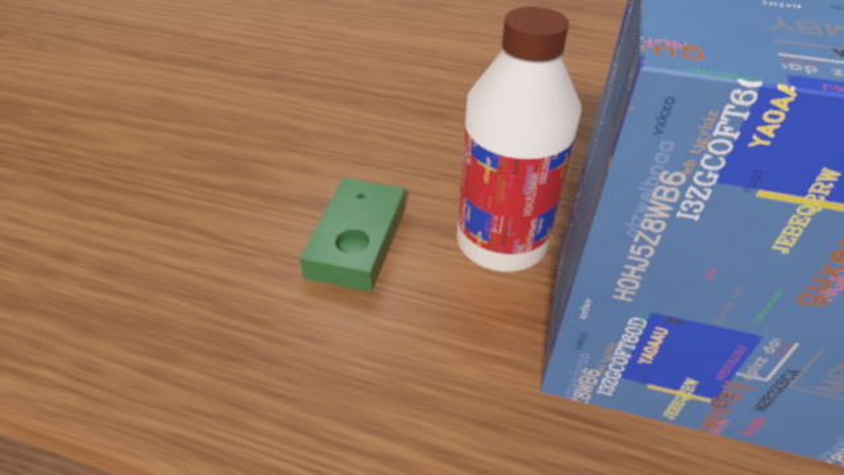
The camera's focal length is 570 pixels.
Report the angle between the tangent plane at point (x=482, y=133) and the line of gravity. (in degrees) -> 0°
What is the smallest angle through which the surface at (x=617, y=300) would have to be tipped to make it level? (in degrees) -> 90°
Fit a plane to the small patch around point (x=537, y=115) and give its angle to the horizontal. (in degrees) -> 60°
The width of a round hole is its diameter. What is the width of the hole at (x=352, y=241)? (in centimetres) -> 2.0 centimeters
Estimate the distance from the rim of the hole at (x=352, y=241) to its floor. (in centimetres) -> 0.8 centimeters
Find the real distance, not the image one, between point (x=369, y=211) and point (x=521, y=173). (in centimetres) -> 10.7 centimeters
